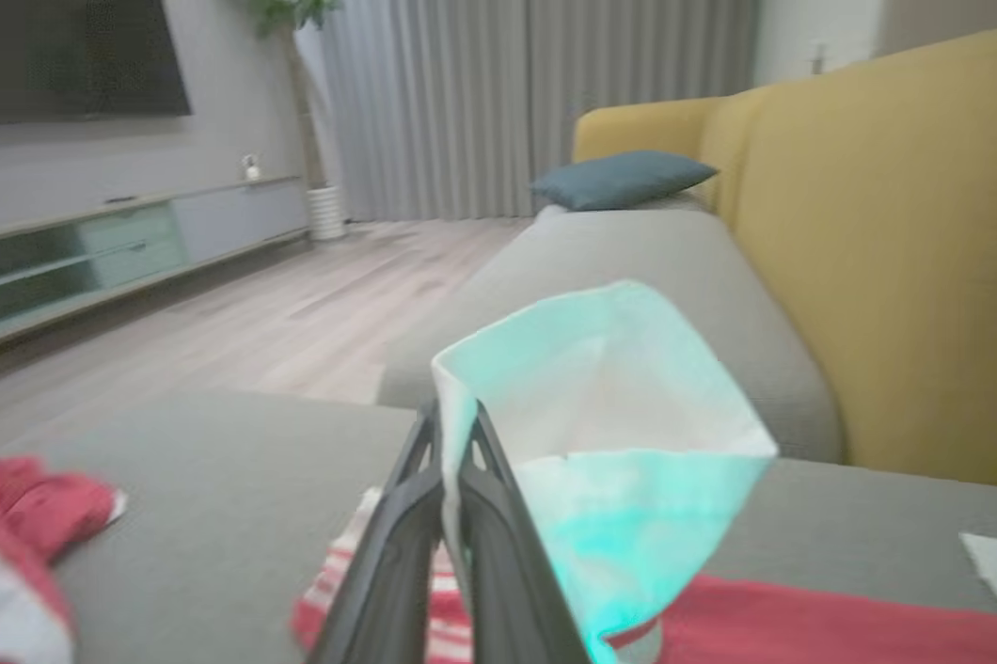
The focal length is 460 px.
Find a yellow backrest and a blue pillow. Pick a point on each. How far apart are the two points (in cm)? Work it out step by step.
Yellow backrest: at (892, 213), depth ≈ 44.7 cm
Blue pillow: at (616, 181), depth ≈ 145.7 cm
Gap across the image ≈ 46.0 cm
Depth gap = 145.7 - 44.7 = 101.0 cm
Distance = sqrt(gap across the image^2 + depth gap^2) = sqrt(46.0^2 + 101.0^2) = 111.0 cm
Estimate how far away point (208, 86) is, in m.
2.703
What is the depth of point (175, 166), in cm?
257.3
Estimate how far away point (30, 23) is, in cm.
181.2
